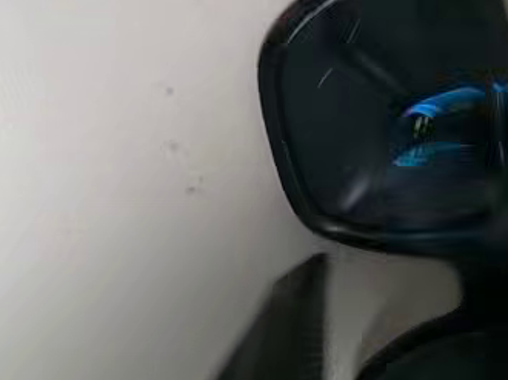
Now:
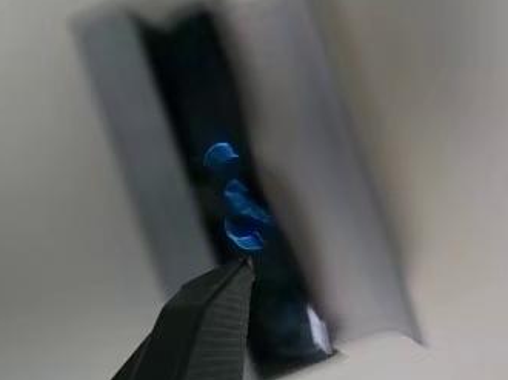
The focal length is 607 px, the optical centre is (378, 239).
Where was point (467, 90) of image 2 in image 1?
out of view
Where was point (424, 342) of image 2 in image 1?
out of view
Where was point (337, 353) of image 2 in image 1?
out of view
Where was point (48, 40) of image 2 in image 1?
out of view
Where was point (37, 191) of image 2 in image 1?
out of view
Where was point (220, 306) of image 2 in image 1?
on the gripper
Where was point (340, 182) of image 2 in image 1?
out of view
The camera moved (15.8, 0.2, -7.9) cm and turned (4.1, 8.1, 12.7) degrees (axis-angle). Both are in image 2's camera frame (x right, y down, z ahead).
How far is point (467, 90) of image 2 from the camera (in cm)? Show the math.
Match in image 1: out of view, so can't triangulate
Depth ≈ 28.7 cm
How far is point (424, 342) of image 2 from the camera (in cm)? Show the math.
Match in image 1: out of view, so can't triangulate
Depth ≈ 28.1 cm
